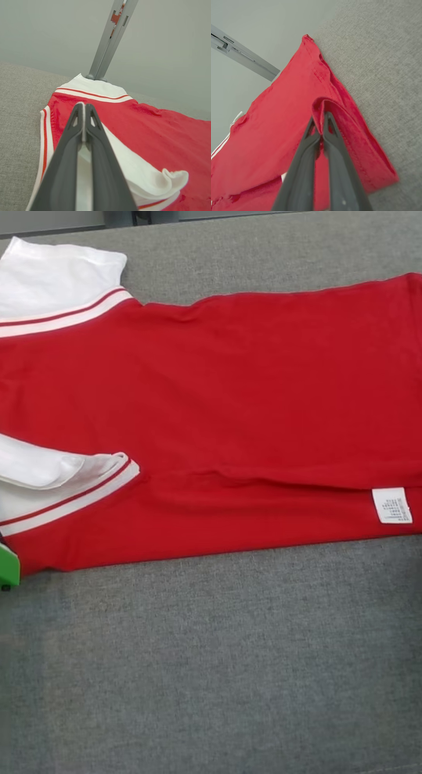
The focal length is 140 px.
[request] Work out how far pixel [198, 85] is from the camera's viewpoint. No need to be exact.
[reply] 76 centimeters.
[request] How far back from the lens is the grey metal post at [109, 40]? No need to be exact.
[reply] 56 centimeters.
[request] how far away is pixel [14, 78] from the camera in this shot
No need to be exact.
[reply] 24 centimeters.
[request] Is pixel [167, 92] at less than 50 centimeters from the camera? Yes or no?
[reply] No.
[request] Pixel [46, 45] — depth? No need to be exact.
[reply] 52 centimeters.
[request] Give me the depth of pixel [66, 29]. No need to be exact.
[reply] 50 centimeters.
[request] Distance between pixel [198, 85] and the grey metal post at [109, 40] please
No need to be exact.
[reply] 49 centimeters.
